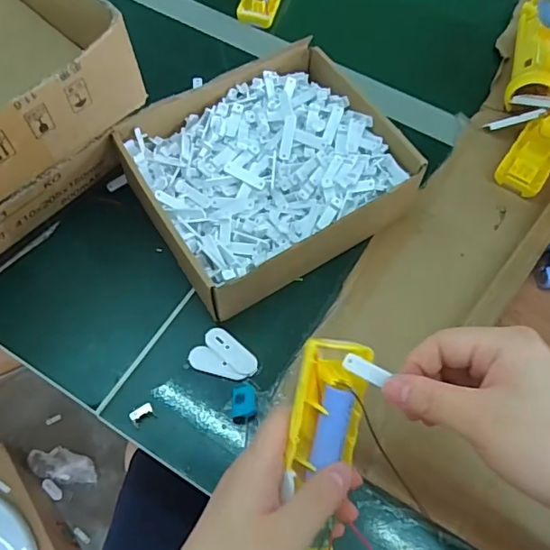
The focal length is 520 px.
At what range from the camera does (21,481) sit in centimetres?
99.6

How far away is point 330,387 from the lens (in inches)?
11.84

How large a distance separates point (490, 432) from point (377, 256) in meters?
0.23

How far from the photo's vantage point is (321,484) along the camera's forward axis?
11.37 inches

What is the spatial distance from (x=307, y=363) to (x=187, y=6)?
0.50 meters

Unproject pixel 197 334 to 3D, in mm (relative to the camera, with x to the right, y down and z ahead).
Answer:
(-63, 48, 427)

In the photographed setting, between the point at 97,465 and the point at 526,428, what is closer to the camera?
the point at 526,428

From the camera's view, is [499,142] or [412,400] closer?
[412,400]

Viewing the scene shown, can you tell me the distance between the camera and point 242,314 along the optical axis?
0.44 m

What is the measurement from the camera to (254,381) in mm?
411

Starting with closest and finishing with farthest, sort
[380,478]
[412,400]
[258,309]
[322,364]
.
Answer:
[412,400], [322,364], [380,478], [258,309]

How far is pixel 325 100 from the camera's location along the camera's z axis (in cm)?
46.9

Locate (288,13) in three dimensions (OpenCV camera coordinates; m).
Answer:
(0.019, -0.347, 0.695)

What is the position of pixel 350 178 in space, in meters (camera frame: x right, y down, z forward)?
(0.062, -0.080, 0.430)

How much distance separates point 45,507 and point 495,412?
987 millimetres

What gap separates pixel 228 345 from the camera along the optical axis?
16.55 inches

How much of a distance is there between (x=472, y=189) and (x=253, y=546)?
1.234 feet

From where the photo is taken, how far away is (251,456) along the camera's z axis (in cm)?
30.0

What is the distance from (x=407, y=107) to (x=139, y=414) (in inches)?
15.96

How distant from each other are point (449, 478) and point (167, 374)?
223mm

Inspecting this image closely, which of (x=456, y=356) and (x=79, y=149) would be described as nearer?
(x=456, y=356)

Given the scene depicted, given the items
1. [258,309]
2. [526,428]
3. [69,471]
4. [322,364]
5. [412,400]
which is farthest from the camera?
[69,471]

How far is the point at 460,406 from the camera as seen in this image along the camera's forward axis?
267 millimetres
